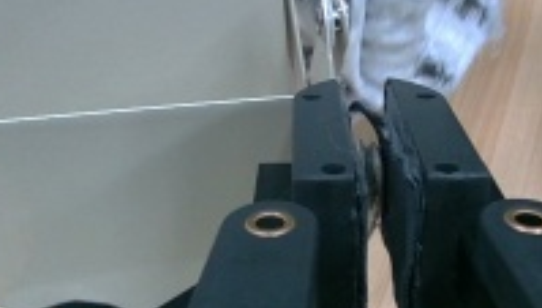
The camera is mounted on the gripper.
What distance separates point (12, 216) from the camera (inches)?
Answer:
5.6 inches from the camera.
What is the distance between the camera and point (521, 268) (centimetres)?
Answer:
Somewhere near 6.4 centimetres.
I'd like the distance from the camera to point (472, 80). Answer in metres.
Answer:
0.319 metres from the camera.
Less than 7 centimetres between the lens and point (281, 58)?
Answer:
no
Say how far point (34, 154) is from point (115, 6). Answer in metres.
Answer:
Close to 0.051 metres.
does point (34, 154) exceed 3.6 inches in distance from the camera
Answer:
yes
